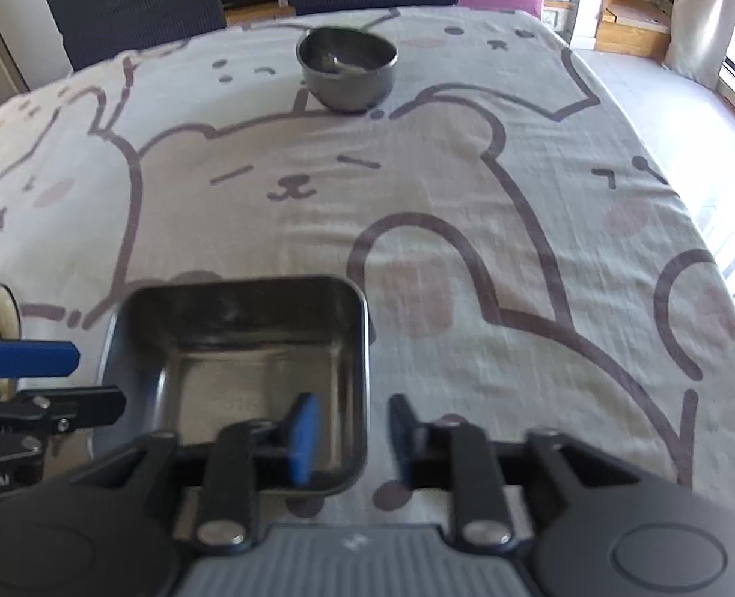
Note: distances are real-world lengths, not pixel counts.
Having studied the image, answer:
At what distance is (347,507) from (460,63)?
0.419 meters

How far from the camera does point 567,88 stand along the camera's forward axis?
38.8 cm

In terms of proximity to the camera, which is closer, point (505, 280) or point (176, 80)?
point (505, 280)

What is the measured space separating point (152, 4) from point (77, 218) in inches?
28.43

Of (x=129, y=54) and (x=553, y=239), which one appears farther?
(x=129, y=54)

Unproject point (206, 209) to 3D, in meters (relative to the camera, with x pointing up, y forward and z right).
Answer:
(0.068, 0.321, -0.122)

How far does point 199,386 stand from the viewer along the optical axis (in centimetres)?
21.7

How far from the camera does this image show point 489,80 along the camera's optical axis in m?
0.393

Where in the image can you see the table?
[475, 182]

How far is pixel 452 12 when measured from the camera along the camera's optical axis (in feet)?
1.612

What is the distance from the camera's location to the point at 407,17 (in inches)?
19.03

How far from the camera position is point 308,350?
22.3cm

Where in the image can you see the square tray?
(240, 369)

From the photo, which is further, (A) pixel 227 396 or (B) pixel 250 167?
(B) pixel 250 167

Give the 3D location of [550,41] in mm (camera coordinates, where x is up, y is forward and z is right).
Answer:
(311, 444, 223)

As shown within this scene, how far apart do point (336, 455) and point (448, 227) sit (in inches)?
6.61

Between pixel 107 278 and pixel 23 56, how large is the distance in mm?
2409

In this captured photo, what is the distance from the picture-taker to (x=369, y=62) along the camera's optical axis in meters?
0.385

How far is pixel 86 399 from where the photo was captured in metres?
0.161
